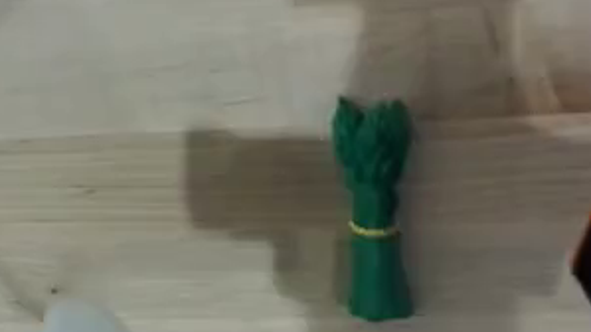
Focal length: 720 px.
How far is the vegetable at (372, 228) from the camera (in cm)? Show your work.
True size ≈ 9.3 cm
Endpoints: (371, 103), (373, 320)
Size in pixels = √((373 - 371)² + (320 - 103)²) = 217 px
Depth = focal length · true size / size in pixels = 720 · 9.3 / 217 = 30.9 cm
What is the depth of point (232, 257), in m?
0.34
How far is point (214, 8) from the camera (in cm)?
32.3
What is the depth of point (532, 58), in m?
0.31
